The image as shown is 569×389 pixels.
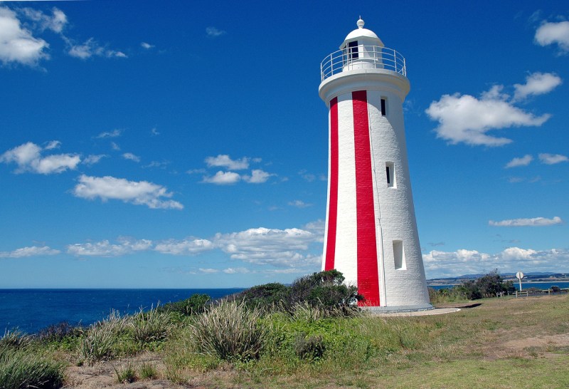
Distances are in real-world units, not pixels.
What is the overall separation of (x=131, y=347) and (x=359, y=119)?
45.9ft

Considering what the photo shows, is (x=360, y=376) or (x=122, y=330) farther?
(x=122, y=330)

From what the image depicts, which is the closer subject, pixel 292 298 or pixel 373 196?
pixel 292 298

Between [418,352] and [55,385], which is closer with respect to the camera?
[55,385]

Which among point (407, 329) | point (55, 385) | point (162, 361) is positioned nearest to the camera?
point (55, 385)

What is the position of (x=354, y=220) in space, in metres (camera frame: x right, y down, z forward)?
(3.18, 1.18, 19.72)

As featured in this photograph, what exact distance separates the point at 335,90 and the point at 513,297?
17586mm

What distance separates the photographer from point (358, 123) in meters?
20.5

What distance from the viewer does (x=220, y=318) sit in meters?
10.4

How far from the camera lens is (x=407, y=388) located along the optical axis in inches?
295

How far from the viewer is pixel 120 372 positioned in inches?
340

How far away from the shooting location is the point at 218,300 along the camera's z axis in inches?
722

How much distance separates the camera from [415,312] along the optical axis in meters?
18.7

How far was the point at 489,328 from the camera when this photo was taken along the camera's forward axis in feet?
43.7

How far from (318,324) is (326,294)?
3401 millimetres

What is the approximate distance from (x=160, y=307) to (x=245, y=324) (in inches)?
287

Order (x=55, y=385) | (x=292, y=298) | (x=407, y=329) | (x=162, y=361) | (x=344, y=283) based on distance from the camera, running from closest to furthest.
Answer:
(x=55, y=385) < (x=162, y=361) < (x=407, y=329) < (x=292, y=298) < (x=344, y=283)

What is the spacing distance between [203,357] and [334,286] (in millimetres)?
7637

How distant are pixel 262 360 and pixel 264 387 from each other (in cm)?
157

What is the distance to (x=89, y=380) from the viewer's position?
8.73 metres

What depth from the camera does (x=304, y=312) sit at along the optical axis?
13359 millimetres

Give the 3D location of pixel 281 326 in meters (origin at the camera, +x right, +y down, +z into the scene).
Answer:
(-0.09, 3.51, 11.57)

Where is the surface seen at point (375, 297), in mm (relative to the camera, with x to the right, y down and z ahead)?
(3948, 4474, 18922)
